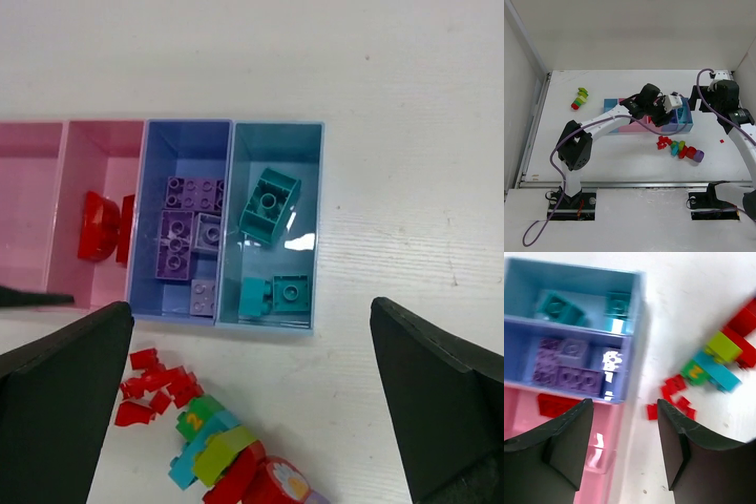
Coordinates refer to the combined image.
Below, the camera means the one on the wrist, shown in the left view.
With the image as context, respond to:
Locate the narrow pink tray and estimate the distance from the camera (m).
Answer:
(100, 168), 0.414 m

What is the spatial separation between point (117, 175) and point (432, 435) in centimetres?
39.3

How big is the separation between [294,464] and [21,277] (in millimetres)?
322

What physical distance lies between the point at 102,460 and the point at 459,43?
52.1 centimetres

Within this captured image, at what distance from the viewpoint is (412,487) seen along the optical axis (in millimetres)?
107

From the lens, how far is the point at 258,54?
16.58 inches

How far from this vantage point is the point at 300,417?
0.364m

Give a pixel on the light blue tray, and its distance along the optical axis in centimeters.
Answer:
[278,147], 37.3 centimeters

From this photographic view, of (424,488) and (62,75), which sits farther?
(62,75)

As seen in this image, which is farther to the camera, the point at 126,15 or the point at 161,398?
the point at 126,15

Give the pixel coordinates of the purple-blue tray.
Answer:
(184, 147)

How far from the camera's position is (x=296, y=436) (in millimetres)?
362

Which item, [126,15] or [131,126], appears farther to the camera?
[126,15]

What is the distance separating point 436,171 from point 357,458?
26.5cm

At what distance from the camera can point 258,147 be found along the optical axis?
0.376 meters

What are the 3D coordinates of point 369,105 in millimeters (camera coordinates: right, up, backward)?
(113, 141, -396)

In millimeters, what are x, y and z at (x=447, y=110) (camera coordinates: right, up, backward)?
(184, 133, -383)

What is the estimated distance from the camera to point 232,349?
0.383 meters

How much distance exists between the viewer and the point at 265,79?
416 mm

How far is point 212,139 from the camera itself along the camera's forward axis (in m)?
0.370
